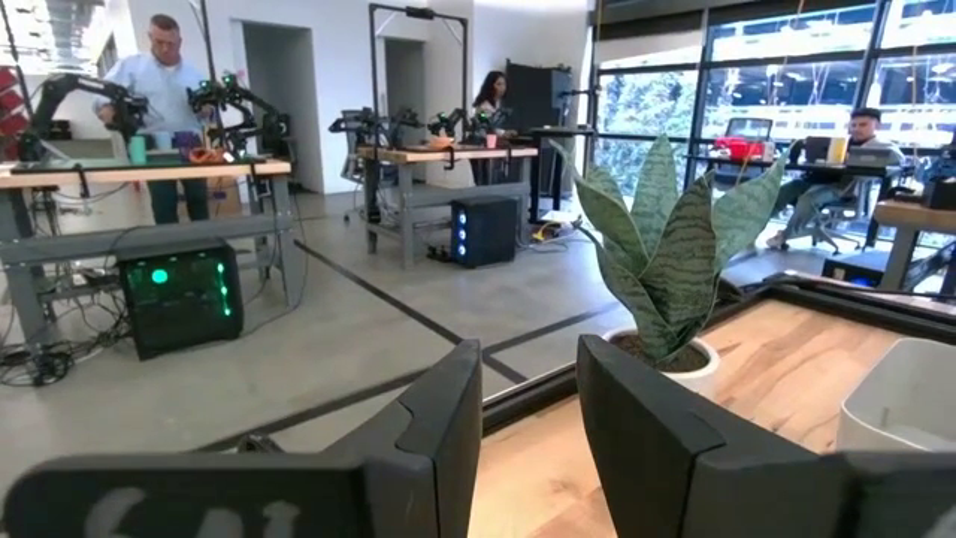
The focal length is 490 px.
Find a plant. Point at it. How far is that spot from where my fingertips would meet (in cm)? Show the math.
Where the fingertips would meet: at (528, 359), depth ≈ 11.0 cm
Plant: at (672, 241), depth ≈ 32.6 cm
Ahead = object depth − fingertip depth = 32.6 − 11.0 = 21.6 cm
Right of the fingertips ≈ 11.8 cm
Down from the fingertips ≈ -4.1 cm
Distance = √(ahead² + right² + down²) = √(21.6² + 11.8² + (-4.1)²) = 25.0 cm
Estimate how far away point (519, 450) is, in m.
0.385
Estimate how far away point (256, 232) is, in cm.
248.7
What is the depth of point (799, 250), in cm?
392.8
